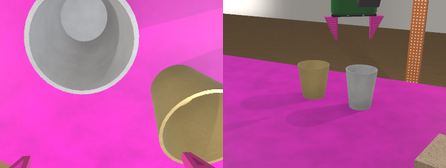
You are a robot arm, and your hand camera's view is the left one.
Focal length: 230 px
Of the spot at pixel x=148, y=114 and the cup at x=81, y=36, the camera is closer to the cup at x=81, y=36.
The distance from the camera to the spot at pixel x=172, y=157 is 210 mm.
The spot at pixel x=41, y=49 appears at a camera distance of 165 mm.
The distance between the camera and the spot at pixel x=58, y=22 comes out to 216 mm.
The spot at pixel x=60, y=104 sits 269 mm from the camera.
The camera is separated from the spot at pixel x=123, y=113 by 282 mm.
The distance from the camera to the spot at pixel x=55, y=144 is 295 mm.
